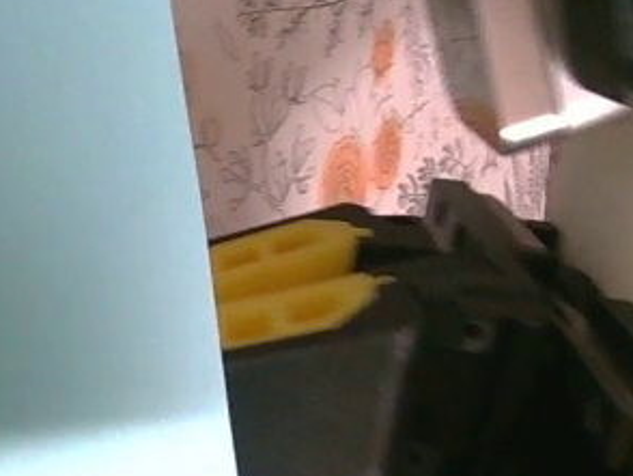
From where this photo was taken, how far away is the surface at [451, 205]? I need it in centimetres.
Approximately 18.5 cm.
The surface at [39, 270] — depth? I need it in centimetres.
8.6 cm or so.
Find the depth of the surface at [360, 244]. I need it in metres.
The camera is 0.168 m from the surface at [360, 244].
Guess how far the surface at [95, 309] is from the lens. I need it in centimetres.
9.0 cm, roughly.
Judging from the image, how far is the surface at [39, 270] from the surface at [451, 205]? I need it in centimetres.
Straight line: 11.5 cm.
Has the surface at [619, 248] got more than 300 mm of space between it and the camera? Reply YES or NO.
NO
